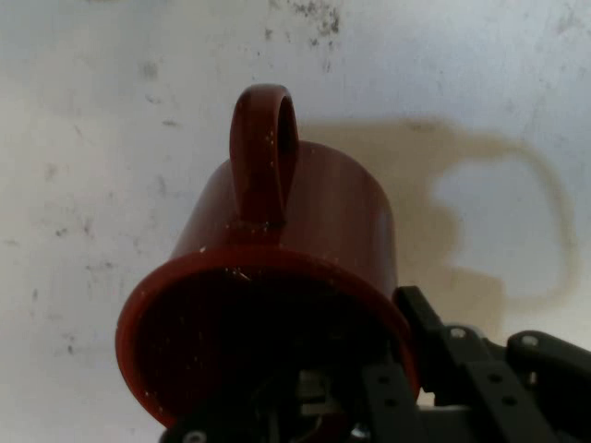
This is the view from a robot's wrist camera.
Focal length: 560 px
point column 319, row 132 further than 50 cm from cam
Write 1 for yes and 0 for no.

0

